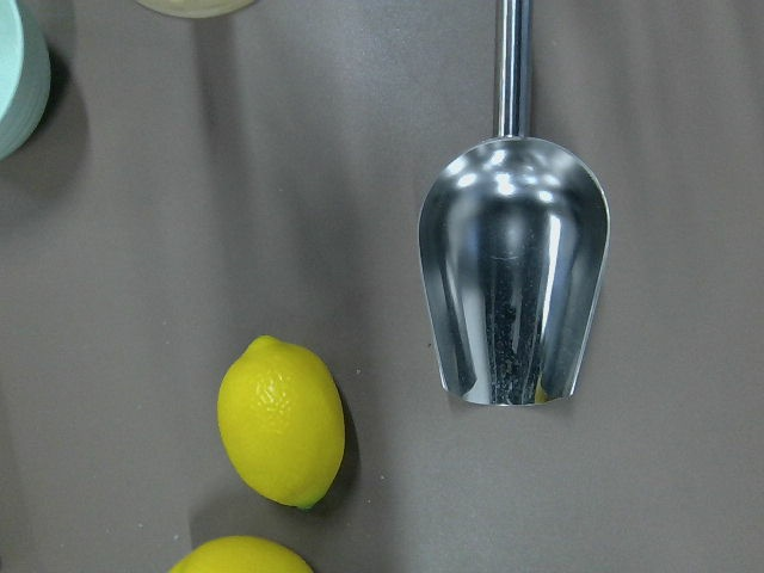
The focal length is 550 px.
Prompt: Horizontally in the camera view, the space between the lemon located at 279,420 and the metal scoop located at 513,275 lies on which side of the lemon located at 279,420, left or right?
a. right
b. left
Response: a

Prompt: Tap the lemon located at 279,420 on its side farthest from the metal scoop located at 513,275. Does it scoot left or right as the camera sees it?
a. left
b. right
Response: b

